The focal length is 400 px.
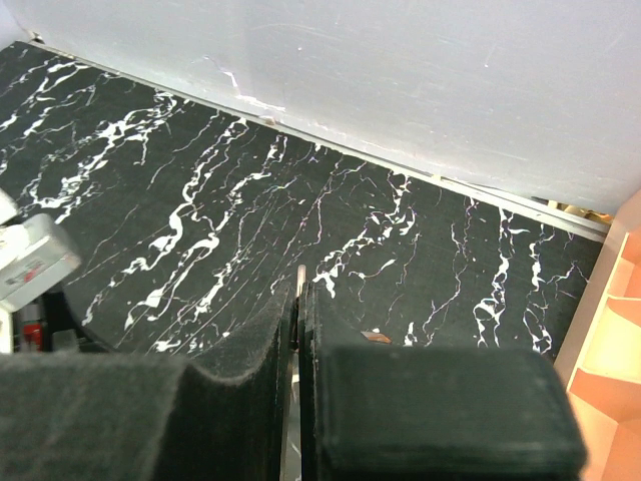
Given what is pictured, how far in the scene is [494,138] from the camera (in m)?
0.432

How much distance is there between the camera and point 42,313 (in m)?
0.230

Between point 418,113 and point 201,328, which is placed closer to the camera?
point 201,328

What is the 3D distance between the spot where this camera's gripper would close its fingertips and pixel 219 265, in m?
0.260

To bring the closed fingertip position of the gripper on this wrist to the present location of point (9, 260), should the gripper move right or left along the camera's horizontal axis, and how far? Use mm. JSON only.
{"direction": "left", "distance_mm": 145}

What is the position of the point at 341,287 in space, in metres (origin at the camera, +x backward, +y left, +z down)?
(-0.385, -0.019, 0.042)

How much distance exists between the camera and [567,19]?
32.6 cm

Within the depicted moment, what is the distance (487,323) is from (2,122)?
60.5 centimetres

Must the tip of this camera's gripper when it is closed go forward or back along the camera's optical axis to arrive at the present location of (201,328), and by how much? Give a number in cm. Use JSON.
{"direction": "forward", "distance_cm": 20.8}

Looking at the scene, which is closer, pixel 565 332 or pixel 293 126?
pixel 565 332

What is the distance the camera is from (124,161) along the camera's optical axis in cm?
45.7

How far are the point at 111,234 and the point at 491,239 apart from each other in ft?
1.310

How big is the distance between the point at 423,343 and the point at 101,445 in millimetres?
355

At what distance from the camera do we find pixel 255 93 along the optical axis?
505mm

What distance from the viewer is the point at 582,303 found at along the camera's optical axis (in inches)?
14.87

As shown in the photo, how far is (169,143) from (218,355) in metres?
0.453

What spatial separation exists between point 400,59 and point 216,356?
40.1cm

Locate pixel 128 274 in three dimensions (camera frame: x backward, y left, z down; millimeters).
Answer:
(-383, 188, 29)

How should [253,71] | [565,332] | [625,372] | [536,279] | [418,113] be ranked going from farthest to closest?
[253,71] → [418,113] → [536,279] → [565,332] → [625,372]

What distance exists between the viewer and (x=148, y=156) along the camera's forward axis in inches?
18.21

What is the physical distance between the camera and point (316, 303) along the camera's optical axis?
0.378 ft

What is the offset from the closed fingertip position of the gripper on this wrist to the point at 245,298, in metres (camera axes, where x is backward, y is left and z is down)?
(-0.225, 0.064, 0.034)

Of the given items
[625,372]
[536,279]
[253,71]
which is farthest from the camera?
[253,71]

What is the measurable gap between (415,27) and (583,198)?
0.277 m

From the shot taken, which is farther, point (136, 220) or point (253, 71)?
point (253, 71)

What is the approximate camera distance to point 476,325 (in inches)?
14.54

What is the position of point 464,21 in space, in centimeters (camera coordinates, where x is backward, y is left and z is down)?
(-35.5, -13.0, -20.3)
